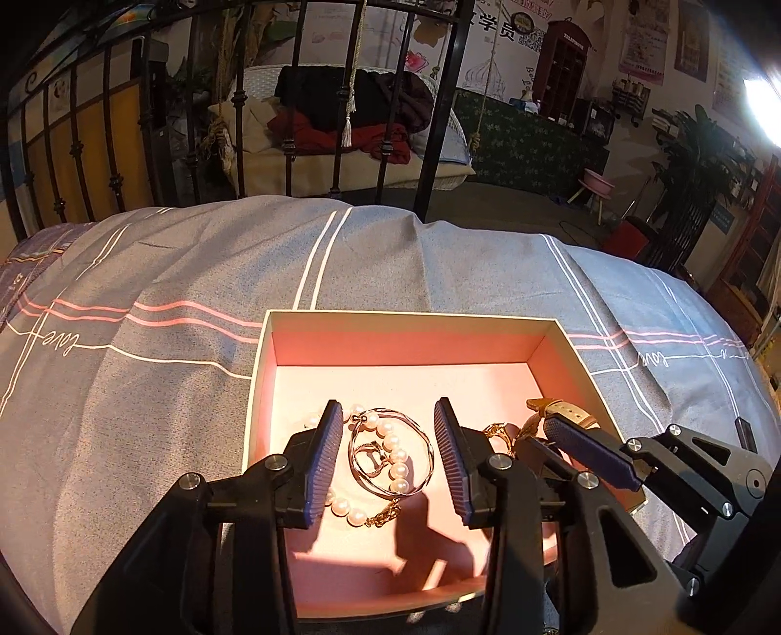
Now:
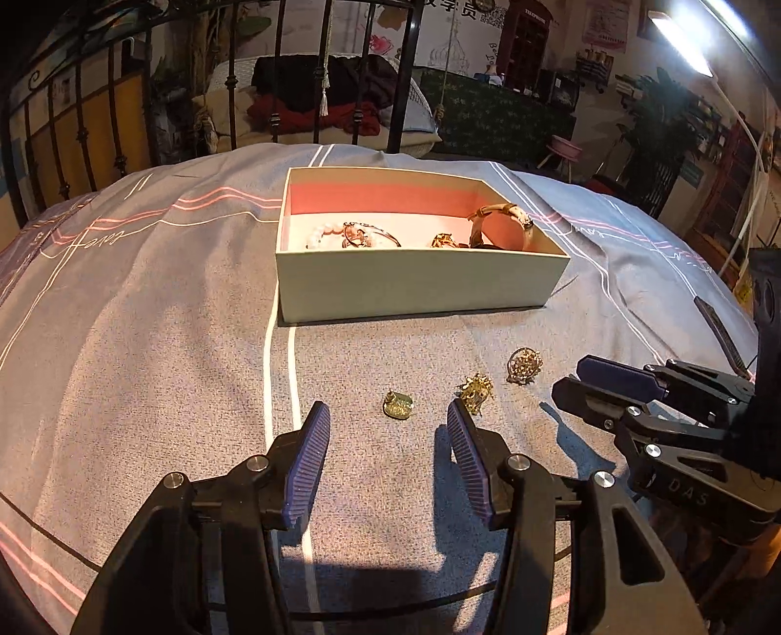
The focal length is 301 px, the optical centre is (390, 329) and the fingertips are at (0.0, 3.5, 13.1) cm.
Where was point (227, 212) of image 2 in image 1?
[188, 353]
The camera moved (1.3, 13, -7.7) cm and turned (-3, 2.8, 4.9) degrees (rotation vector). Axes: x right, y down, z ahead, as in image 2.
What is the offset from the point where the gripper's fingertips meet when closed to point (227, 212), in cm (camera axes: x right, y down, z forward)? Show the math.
Match in image 1: (188, 353)
Lens distortion: too large to triangulate
Estimated depth ~ 24.2 cm
Right of the camera ~ -15.6 cm
Down from the camera ~ -11.2 cm
Offset = (right, down, depth) - fingertips = (-15.6, -11.2, 24.2) - (0.0, 3.5, 13.1) = (-15.6, -14.7, 11.1) cm
If I closed now, would that point be between the fingertips? no
